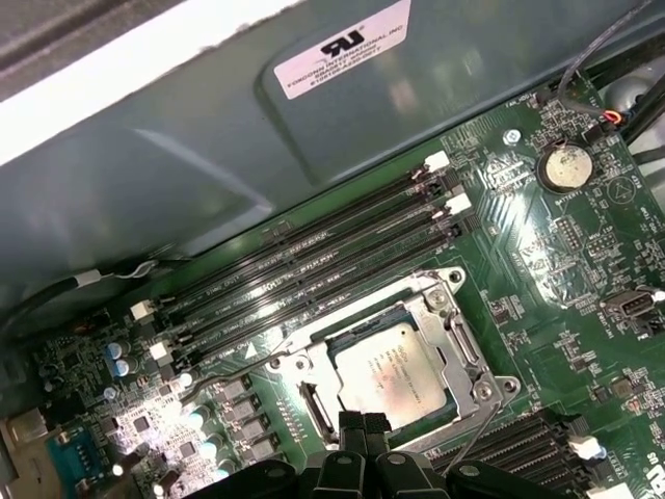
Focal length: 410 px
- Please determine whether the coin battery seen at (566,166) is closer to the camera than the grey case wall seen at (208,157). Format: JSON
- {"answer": false}
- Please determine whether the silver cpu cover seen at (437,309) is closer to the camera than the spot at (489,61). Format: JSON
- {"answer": false}
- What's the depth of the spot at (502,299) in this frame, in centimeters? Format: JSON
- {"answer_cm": 18.9}
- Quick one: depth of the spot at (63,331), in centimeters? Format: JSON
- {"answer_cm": 20.6}
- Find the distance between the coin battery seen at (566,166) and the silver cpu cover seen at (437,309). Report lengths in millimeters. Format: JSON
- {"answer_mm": 85}
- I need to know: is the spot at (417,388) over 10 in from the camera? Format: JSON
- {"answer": false}
